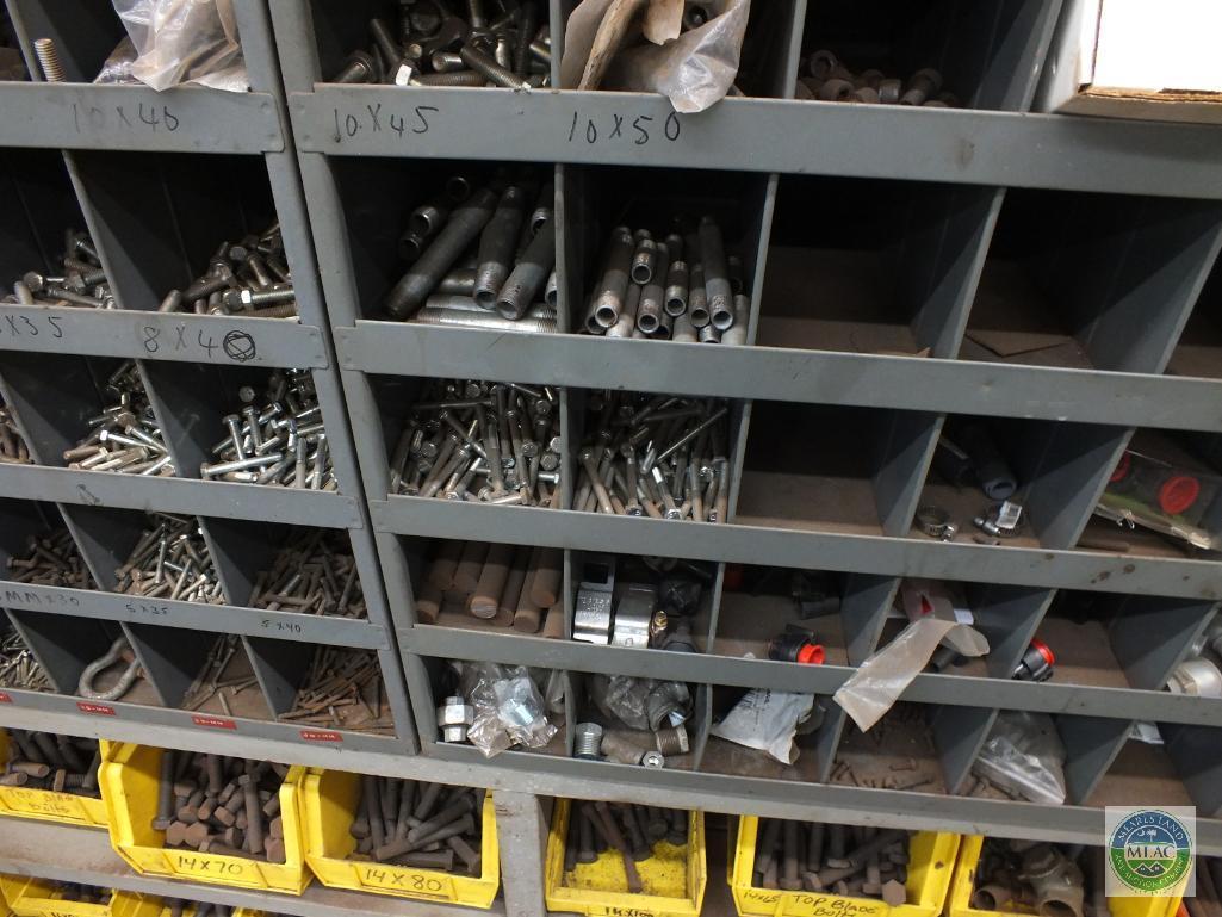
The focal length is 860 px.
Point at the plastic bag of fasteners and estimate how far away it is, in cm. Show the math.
Location: (1024, 757)
Edges: (996, 722), (1062, 803)
Apparent size = √((1062 - 996)² + (803 - 722)²) = 104 px
True size ≈ 6.0 cm
Depth = focal length · true size / apparent size = 860 · 6.0 / 104 = 49.6 cm
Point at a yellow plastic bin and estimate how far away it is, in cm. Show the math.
Location: (192, 865)
Edges: (101, 791), (309, 874)
Apparent size = √((309 - 101)² + (874 - 791)²) = 224 px
True size ≈ 14.5 cm
Depth = focal length · true size / apparent size = 860 · 14.5 / 224 = 55.7 cm
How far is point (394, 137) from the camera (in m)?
0.33
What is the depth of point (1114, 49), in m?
0.29
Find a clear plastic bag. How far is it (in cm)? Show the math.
Location: (503, 707)
Edges: (469, 663), (534, 747)
Apparent size = √((534 - 469)² + (747 - 663)²) = 106 px
True size ≈ 6.3 cm
Depth = focal length · true size / apparent size = 860 · 6.3 / 106 = 51.1 cm
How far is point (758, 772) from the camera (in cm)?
50.3
